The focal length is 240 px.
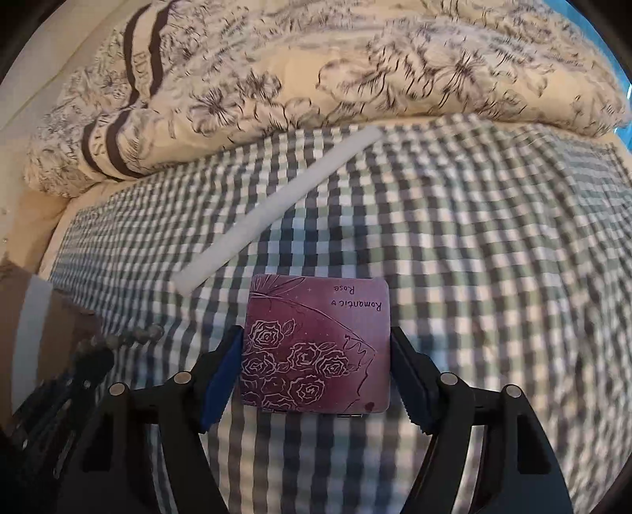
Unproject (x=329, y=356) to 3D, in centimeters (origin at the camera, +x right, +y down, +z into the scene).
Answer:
(0.6, 3.7, 9.6)

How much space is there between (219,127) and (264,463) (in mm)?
305

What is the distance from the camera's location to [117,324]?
7.39 inches

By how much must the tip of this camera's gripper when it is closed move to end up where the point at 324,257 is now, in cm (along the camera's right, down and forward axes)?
(0.5, -4.2, 4.1)

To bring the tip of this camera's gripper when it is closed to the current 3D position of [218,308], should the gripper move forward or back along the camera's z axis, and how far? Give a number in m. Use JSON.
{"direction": "forward", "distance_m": 0.041}

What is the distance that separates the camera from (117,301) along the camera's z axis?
0.20 m

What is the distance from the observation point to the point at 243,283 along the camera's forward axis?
0.573ft

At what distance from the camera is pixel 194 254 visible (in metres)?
0.20

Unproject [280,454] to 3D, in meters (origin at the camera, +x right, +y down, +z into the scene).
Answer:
(-0.022, 0.113, 0.114)

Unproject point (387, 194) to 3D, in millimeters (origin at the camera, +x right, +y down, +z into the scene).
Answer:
(55, -55, 178)

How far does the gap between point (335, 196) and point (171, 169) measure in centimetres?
23.8

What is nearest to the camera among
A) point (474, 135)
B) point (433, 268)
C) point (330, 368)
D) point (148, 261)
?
point (330, 368)

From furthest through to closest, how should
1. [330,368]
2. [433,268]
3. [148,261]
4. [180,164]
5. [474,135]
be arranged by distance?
1. [180,164]
2. [148,261]
3. [474,135]
4. [433,268]
5. [330,368]

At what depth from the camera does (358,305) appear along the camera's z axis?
107mm

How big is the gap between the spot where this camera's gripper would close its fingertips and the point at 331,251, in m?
0.06

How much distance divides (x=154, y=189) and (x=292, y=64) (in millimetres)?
233

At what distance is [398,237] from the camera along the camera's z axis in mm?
161

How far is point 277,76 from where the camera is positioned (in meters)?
0.20

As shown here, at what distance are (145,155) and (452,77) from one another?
1.246 feet

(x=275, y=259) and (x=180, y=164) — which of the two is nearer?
(x=275, y=259)

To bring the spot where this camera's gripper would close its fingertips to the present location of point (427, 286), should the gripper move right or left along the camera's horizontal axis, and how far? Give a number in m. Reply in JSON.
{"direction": "right", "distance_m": 0.069}

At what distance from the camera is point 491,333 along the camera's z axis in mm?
118

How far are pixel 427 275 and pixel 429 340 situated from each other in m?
0.04

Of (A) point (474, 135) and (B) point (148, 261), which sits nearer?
(A) point (474, 135)

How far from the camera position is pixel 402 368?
8.2 cm

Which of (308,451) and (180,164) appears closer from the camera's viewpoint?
(308,451)

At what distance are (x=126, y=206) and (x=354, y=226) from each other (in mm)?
325
